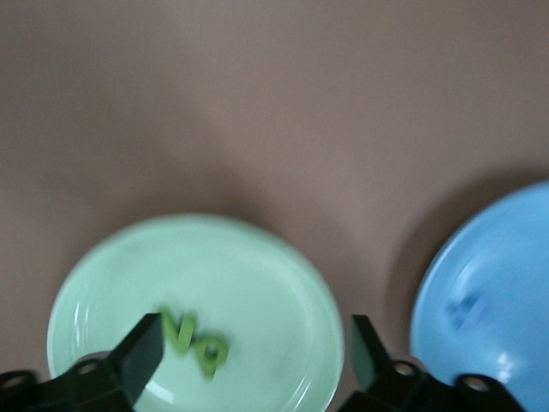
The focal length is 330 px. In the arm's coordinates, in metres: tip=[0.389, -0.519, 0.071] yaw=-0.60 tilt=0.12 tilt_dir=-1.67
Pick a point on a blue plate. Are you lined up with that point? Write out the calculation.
Blue plate: pixel (481, 315)
Going straight down, the gripper lands at: (256, 278)
Offset right in the picture ≈ 0.166 m
Offset up in the picture ≈ -0.034 m
Picture right, in the arm's axes = (cos(yaw), sin(yaw)) = (cos(-0.60), sin(-0.60)) = (0.825, -0.565)
Picture up, in the arm's axes = (-sin(yaw), cos(yaw)) = (0.565, 0.825)
Move = offset right × picture right + offset up × picture up = 0.166 × (0.825, -0.565) + (-0.034) × (0.565, 0.825) = (0.118, -0.122) m
Target = tip + move = (0.389, -0.519) + (0.118, -0.122) = (0.507, -0.641) m
Length of the move = √(0.118² + (-0.122)²) = 0.170 m
Lined up (within 0.02 m)? 0.170 ≥ 0.02, so no
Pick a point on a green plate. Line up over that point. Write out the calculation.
Green plate: pixel (252, 292)
Going straight down, the gripper lands at: (256, 278)
Offset right in the picture ≈ -0.003 m
Offset up in the picture ≈ -0.011 m
Picture right, in the arm's axes = (cos(yaw), sin(yaw)) = (cos(-0.60), sin(-0.60)) = (0.825, -0.565)
Picture up, in the arm's axes = (-sin(yaw), cos(yaw)) = (0.565, 0.825)
Move = offset right × picture right + offset up × picture up = -0.003 × (0.825, -0.565) + (-0.011) × (0.565, 0.825) = (-0.009, -0.007) m
Target = tip + move = (0.389, -0.519) + (-0.009, -0.007) = (0.380, -0.526) m
Length of the move = √((-0.009)² + (-0.007)²) = 0.011 m
Lined up before moving (within 0.02 m)? 0.011 < 0.02, so yes
